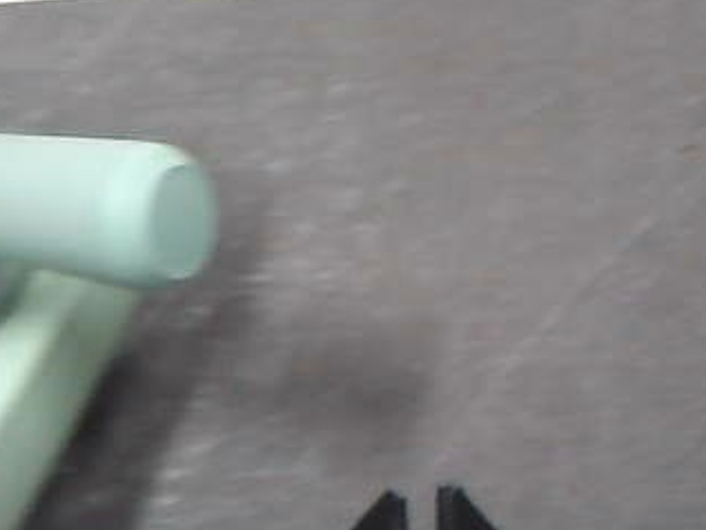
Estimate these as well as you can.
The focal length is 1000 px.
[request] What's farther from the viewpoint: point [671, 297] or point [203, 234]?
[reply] point [671, 297]
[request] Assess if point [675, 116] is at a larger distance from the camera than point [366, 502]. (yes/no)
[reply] yes
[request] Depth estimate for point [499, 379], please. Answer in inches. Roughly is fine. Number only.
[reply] 13
